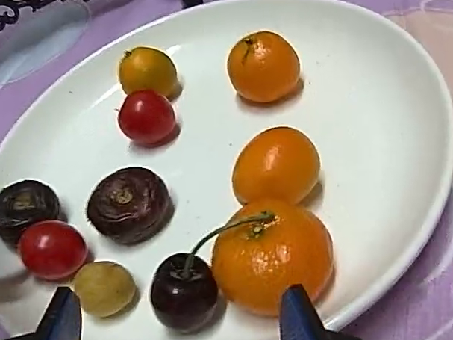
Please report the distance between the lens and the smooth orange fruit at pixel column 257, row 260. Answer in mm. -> Close to 154mm.
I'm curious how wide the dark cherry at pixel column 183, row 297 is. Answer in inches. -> It's about 1.0in across.
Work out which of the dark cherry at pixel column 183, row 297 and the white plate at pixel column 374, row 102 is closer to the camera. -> The dark cherry is nearer.
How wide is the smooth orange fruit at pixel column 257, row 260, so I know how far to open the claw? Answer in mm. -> I'd say 39mm.
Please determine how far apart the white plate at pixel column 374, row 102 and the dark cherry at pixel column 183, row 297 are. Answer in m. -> Approximately 0.142m.
